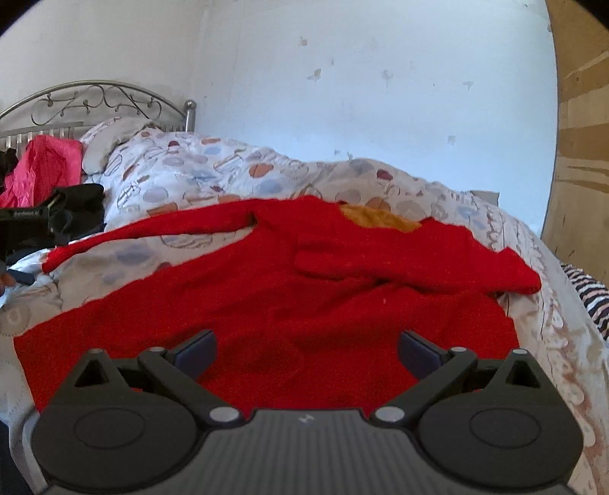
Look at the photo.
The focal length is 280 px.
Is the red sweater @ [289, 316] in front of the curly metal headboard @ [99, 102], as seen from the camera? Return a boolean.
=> true
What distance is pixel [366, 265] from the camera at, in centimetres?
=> Around 27.6 cm.
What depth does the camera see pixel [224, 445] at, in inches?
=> Approximately 1.8 in.
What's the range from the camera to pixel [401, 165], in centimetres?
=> Roughly 130.4 cm from the viewpoint.
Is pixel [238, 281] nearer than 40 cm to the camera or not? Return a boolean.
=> true
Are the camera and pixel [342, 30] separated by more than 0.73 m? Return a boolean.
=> true
